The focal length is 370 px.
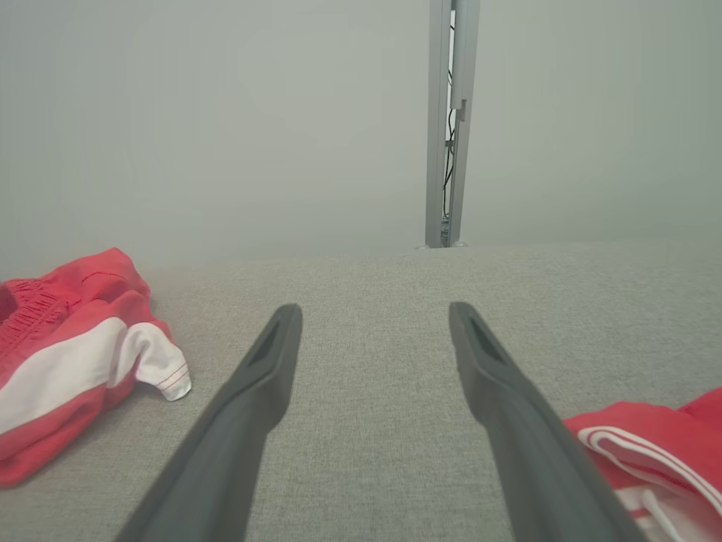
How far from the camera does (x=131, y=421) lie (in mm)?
228

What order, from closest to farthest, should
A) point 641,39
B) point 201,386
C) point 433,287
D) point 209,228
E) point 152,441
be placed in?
point 152,441 < point 201,386 < point 433,287 < point 641,39 < point 209,228

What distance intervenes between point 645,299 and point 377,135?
1.543ft

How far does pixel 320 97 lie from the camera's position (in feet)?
1.991

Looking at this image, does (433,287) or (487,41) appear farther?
(487,41)

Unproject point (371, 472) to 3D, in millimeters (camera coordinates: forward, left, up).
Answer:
(185, -6, -104)

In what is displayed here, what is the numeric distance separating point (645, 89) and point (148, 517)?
78.9 cm

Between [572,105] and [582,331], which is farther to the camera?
[572,105]

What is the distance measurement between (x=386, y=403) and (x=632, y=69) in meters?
0.669

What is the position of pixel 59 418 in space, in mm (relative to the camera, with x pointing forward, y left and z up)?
(206, 170, -83)

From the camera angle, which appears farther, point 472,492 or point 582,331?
point 582,331

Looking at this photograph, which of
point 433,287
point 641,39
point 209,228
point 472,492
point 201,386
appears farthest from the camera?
point 209,228

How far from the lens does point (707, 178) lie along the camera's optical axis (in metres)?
0.628

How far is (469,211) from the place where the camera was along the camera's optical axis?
2.282 ft

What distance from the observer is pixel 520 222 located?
69.8 cm

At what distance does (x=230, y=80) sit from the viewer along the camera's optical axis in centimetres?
60.2

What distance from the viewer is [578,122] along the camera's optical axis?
604 mm

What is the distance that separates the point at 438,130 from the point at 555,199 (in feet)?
0.842

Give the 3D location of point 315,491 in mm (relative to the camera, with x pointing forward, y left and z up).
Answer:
(180, 23, -110)

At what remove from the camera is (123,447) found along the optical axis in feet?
0.697

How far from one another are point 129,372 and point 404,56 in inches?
22.03

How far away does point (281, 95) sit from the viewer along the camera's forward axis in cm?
60.9

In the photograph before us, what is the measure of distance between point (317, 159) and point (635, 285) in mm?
509
